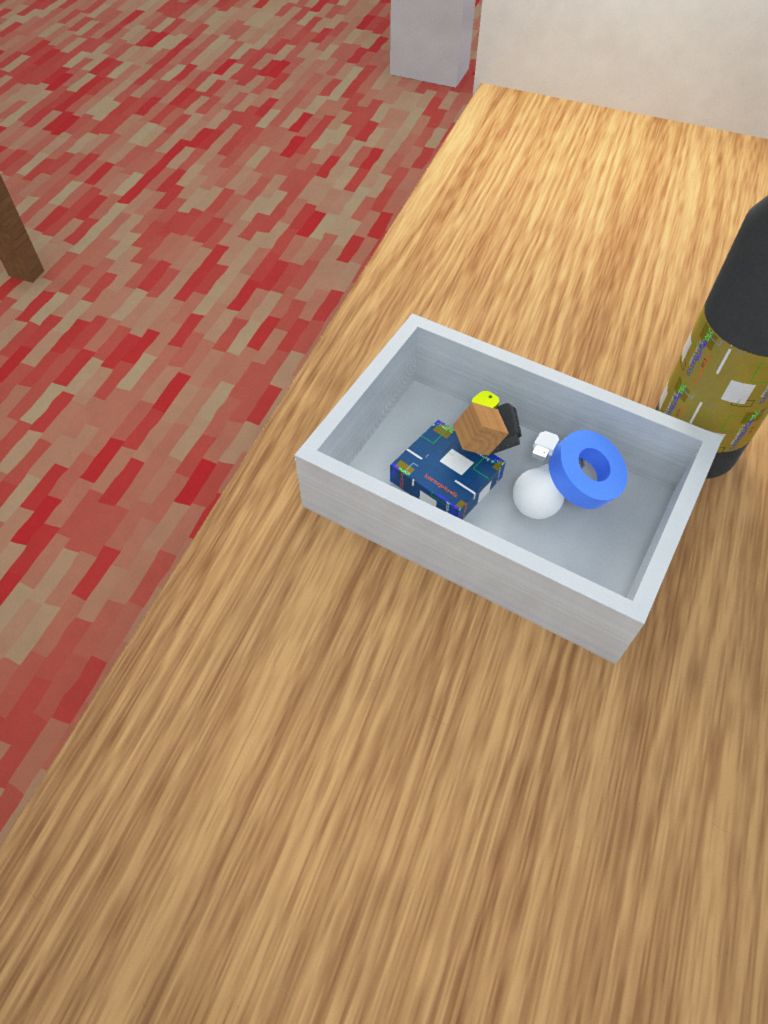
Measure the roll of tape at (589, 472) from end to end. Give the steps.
Actual size ≈ 6.5 cm
Opposite edges: (563, 440), (612, 499)
Size in the image = √((612 - 563)² + (499 - 440)²) = 77 px
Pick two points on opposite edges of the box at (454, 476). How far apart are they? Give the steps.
Actual size ≈ 8.0 cm
Opposite edges: (409, 448), (484, 494)
Size in the image = √((484 - 409)² + (494 - 448)²) = 88 px
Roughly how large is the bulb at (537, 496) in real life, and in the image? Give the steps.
Actual size ≈ 4.4 cm
Opposite edges: (526, 471), (546, 517)
Size in the image = √((546 - 526)² + (517 - 471)²) = 50 px
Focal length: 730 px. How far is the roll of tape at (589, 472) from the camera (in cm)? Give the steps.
Depth = focal length · actual size / size in the image = 730 · 6.5 / 77 = 61.6 cm
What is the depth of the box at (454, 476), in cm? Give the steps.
Depth = focal length · actual size / size in the image = 730 · 8.0 / 88 = 66.4 cm
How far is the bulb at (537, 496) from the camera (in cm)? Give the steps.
Depth = focal length · actual size / size in the image = 730 · 4.4 / 50 = 64.2 cm
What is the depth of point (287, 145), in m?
2.677
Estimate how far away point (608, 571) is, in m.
0.624
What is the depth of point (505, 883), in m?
0.492
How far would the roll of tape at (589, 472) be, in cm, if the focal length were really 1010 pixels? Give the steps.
Depth = focal length · actual size / size in the image = 1010 · 6.5 / 77 = 85.3 cm
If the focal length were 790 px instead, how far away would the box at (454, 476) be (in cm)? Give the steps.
Depth = focal length · actual size / size in the image = 790 · 8.0 / 88 = 71.8 cm
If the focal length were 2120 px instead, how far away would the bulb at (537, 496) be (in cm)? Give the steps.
Depth = focal length · actual size / size in the image = 2120 · 4.4 / 50 = 186.6 cm
